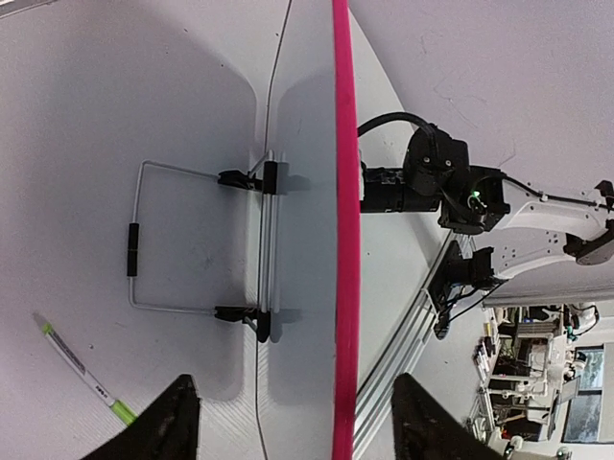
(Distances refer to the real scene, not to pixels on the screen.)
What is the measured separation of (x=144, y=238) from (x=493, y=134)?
73.1 cm

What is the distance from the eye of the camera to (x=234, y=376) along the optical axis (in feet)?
1.16

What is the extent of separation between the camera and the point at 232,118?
405 millimetres

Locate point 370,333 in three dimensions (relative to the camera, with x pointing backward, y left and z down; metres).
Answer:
(-0.524, -0.122, 0.184)

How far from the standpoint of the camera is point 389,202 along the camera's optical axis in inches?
15.01

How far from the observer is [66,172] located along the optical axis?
26.5cm

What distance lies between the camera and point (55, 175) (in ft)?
0.84

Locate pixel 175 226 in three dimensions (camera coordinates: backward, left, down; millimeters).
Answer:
(-337, 134, 3)

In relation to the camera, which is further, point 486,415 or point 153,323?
point 486,415

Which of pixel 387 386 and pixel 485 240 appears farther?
pixel 485 240

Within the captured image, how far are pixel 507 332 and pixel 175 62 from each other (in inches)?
78.71

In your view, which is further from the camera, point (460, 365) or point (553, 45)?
point (460, 365)

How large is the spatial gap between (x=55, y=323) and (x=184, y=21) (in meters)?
0.40

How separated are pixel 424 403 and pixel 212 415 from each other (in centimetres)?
32.9

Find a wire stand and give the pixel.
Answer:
(145,241)

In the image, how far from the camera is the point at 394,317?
0.57m

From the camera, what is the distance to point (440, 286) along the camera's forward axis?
678 millimetres

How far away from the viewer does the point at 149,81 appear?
33.4cm

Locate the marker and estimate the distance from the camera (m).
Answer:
(82, 368), 0.246 m
